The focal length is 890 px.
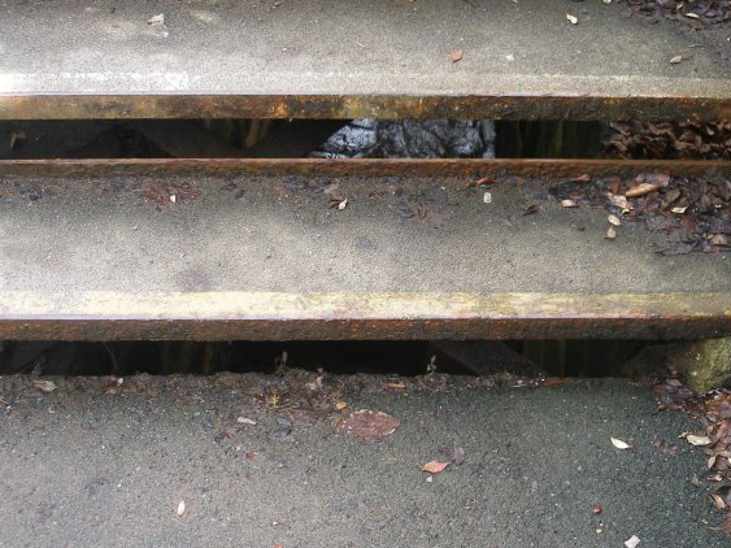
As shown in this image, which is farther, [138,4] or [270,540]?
[138,4]

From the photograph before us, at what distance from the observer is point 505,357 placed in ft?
10.5

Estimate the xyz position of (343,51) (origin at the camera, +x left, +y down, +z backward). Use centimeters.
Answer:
(8, -78, -312)

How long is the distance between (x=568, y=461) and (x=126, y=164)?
181 cm

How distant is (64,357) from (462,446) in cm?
177

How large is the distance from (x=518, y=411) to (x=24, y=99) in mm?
1909

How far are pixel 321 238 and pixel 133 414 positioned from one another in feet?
2.72

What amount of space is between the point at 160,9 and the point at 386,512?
6.62ft

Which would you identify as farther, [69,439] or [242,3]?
[242,3]

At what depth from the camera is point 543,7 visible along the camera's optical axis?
3.32 meters

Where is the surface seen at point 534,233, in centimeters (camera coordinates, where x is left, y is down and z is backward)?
(-57, -14, -297)

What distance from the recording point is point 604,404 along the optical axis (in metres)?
2.89

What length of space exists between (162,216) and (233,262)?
1.14 ft

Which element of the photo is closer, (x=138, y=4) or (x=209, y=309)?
(x=209, y=309)

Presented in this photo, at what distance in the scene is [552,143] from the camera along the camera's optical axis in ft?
16.8

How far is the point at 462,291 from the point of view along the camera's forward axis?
2.79 m

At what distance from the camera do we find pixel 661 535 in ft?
8.34

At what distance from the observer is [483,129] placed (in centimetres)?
507

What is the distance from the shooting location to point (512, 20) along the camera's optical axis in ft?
10.7

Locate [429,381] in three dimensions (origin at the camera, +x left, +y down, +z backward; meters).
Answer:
(-0.21, 0.36, -2.97)

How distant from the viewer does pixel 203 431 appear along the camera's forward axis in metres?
2.83
